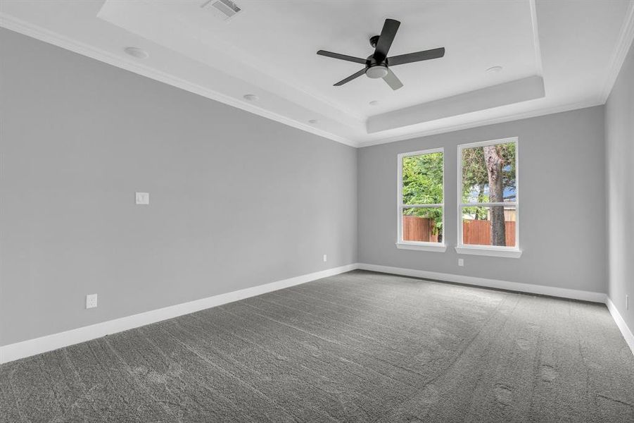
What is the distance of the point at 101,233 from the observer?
2.89 metres

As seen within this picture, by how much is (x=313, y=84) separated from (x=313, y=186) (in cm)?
179

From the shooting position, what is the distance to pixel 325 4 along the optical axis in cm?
260

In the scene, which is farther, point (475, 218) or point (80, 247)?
point (475, 218)

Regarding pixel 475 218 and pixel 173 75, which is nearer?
pixel 173 75

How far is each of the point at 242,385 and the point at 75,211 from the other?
2124mm

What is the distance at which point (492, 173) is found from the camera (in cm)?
492

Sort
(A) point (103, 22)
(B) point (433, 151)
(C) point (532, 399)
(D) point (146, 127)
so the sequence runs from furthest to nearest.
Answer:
(B) point (433, 151) → (D) point (146, 127) → (A) point (103, 22) → (C) point (532, 399)

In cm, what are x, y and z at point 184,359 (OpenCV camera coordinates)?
(-104, 116, 241)

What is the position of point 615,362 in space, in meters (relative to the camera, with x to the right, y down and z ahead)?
(2.29, 1.16, 2.37)

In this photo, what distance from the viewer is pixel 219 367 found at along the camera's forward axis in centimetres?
230

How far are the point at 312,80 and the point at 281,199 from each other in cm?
177

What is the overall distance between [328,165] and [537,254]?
11.7 ft

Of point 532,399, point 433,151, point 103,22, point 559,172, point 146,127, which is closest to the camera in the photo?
point 532,399

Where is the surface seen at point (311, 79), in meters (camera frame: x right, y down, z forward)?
(-0.07, -1.68, 3.94)

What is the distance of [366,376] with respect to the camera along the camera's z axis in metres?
2.18

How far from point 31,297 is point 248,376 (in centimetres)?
192

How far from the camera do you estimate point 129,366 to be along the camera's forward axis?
90.9 inches

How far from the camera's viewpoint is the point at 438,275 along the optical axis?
211 inches

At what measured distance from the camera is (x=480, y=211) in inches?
197

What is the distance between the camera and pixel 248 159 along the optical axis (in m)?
4.30

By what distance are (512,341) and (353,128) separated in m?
3.85

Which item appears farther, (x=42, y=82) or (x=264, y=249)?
(x=264, y=249)
